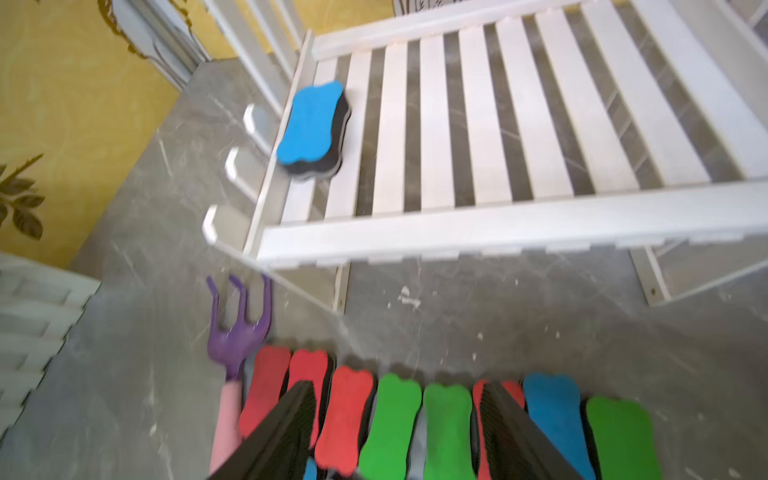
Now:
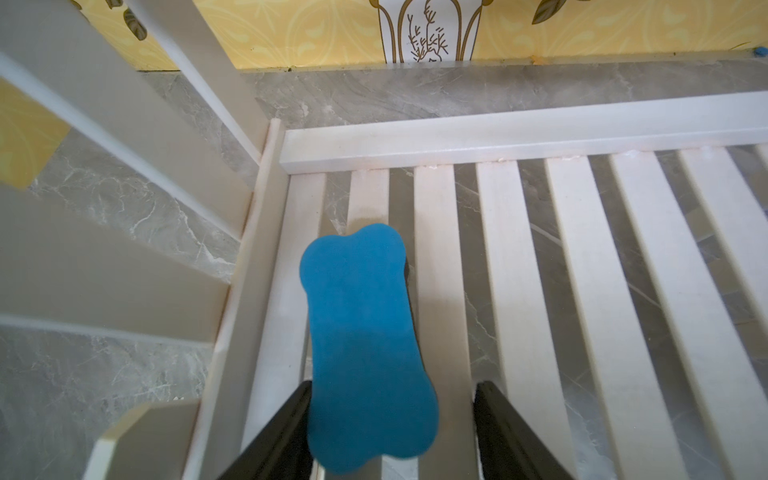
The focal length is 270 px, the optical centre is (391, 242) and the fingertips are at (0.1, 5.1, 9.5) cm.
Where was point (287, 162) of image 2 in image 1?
[315, 52]
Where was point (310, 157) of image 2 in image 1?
[327, 47]
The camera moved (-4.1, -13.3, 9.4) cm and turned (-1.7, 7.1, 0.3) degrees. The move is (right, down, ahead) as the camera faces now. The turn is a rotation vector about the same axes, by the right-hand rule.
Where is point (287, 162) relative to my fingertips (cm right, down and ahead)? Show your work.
Same point in image 1: (315, 52)
Lens distortion: small, but non-square pixels can throw off triangulation
Depth ~ 13.5 cm
Right of the camera ~ -5.2 cm
Down from the camera ~ -3.7 cm
Offset = (right, down, depth) - fingertips = (-5.2, -3.7, 13.5) - (0.1, 5.1, 9.5) = (-5.3, -8.8, 4.0) cm
Between the fingers? no
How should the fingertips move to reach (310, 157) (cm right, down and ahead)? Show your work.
Same point in image 1: (327, 47)
Lens distortion: small, but non-square pixels can throw off triangulation
Depth ~ 13.5 cm
Right of the camera ~ -4.1 cm
Down from the camera ~ -4.0 cm
Offset = (right, down, depth) - fingertips = (-4.1, -4.0, 13.5) - (0.1, 5.1, 9.5) = (-4.2, -9.1, 4.0) cm
Between the fingers? no
